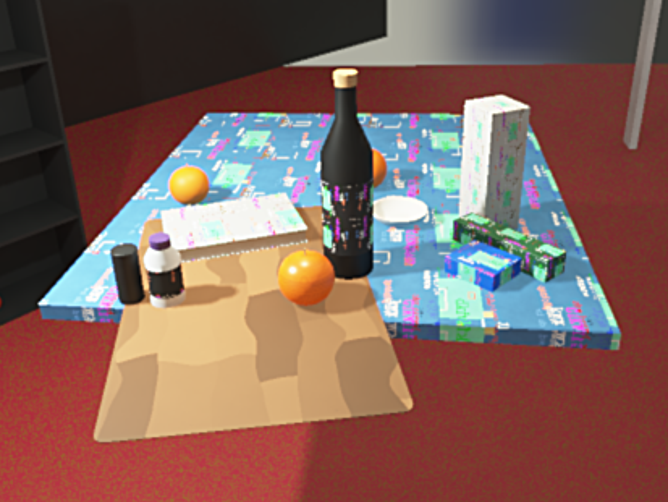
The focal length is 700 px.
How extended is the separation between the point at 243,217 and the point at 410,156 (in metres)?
0.46

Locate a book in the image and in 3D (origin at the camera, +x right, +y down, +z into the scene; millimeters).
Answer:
(233, 227), at (-165, -39, 1148)

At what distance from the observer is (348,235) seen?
1008mm

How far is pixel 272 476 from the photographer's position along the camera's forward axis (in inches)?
70.29

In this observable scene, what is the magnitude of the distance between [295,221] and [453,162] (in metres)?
0.44

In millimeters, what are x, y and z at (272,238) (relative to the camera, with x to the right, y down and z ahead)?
(-99, -20, 1129)

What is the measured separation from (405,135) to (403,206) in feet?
1.34

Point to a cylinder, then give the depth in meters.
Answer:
(128, 274), 0.969 meters

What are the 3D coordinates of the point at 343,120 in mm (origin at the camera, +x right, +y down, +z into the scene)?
(13, -178, 948)

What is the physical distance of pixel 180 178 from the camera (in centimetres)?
125.0

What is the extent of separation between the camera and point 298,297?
0.95 meters

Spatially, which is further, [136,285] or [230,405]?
[136,285]

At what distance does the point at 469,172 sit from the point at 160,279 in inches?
20.62

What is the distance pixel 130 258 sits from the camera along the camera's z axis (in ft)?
3.15

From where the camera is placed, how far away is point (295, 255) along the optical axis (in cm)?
96.7

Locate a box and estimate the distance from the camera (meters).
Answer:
(513,243), 1.056 meters

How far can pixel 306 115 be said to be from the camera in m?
1.75

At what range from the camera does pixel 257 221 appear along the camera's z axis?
116.7 centimetres
